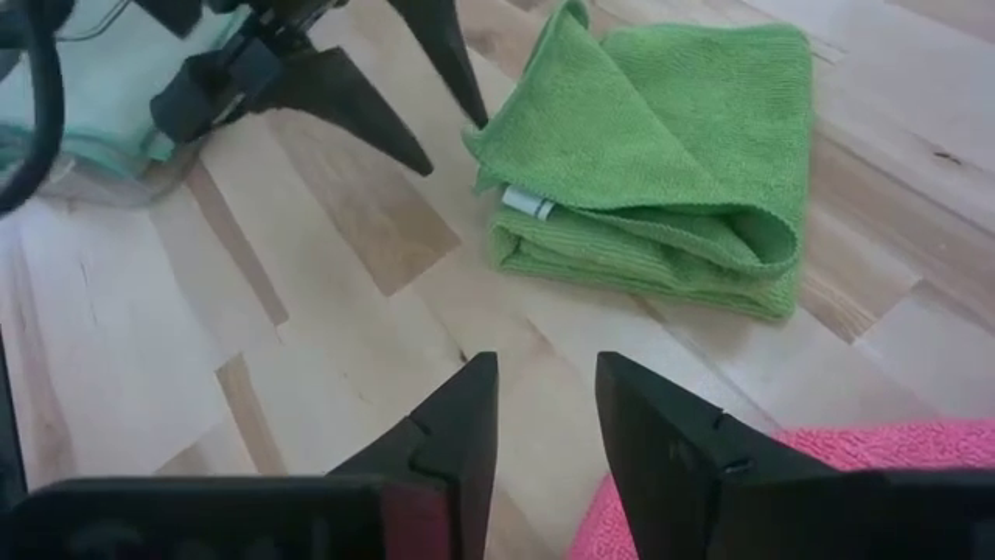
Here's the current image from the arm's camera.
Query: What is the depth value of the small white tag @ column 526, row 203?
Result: ~20.7 cm
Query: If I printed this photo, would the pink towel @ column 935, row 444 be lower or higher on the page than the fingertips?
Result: Lower
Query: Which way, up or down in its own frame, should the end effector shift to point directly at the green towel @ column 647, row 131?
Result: Up
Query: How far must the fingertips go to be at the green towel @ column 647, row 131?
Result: ~15.2 cm
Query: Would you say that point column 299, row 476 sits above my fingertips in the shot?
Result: No
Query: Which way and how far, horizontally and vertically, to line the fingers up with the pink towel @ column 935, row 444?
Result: Right 12.8 cm and down 4.8 cm
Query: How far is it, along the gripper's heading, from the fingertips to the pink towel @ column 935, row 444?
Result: ~3.5 cm
